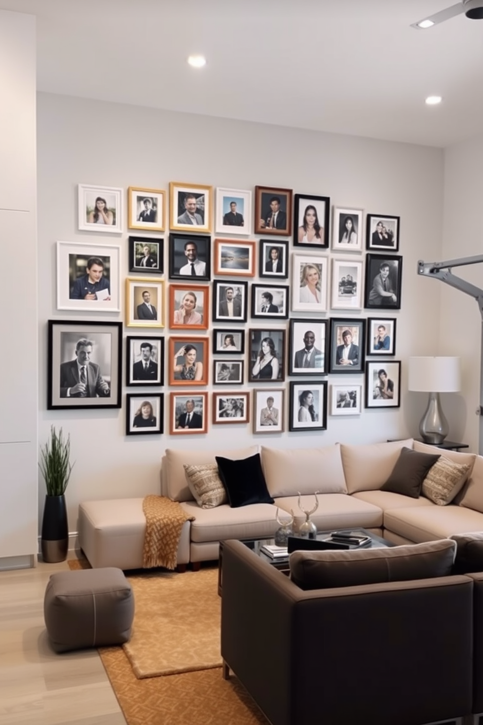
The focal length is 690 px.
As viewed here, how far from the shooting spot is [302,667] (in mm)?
2438

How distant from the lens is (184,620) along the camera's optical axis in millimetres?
3867

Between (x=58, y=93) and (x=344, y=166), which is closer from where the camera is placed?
(x=58, y=93)

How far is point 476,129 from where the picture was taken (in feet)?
19.1

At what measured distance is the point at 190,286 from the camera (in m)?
5.47

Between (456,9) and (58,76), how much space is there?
2.81 metres

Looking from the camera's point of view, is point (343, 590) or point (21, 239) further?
point (21, 239)

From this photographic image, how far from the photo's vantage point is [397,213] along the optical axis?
6.21m

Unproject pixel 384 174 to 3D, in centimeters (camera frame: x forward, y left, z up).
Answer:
(614, -127, 167)

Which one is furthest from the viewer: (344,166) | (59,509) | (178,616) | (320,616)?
(344,166)

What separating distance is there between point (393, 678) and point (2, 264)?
3.25 meters

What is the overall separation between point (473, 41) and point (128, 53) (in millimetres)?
2104

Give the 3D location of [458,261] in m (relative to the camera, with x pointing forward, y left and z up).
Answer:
(5.08, -1.59, 0.74)

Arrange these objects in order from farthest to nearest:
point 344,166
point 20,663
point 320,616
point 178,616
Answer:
point 344,166 > point 178,616 > point 20,663 > point 320,616

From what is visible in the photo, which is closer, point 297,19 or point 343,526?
point 297,19

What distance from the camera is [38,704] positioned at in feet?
9.60

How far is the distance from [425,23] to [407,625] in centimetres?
268

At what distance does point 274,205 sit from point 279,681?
4039 millimetres

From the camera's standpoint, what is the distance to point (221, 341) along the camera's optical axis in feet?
18.3

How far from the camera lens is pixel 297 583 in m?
2.64

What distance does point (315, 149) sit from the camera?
5863mm

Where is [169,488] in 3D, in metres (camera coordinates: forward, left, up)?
(5.16, 0.54, -0.94)

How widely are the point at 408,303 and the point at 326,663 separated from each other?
170 inches
